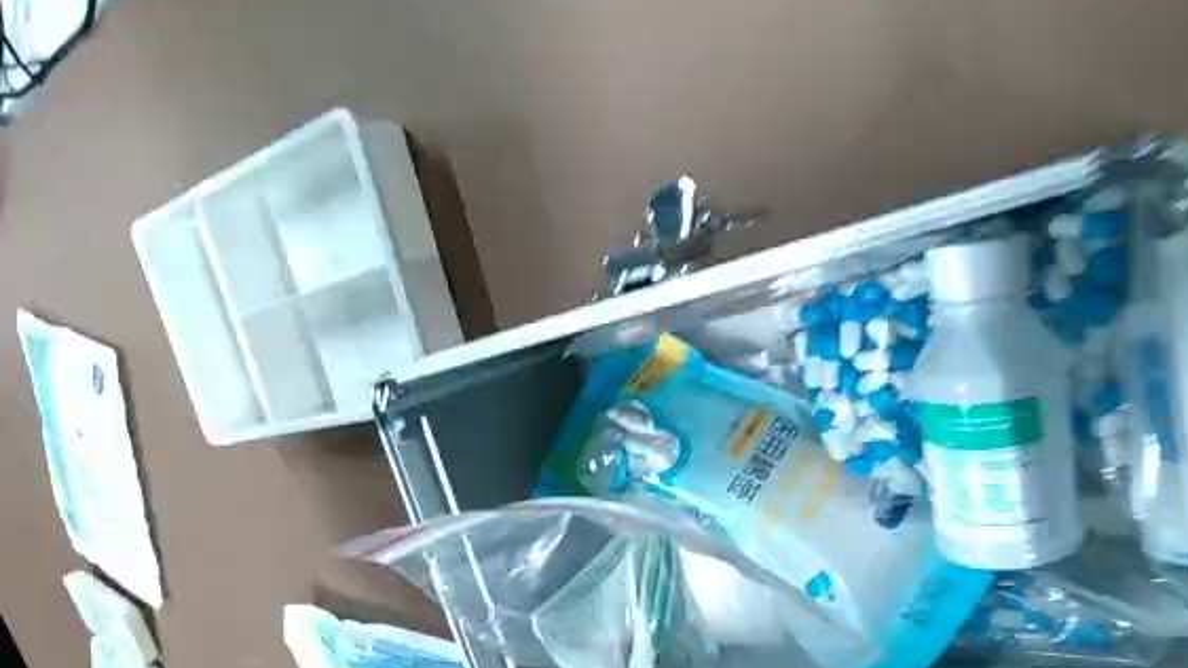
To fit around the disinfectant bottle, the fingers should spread 4.3 cm.
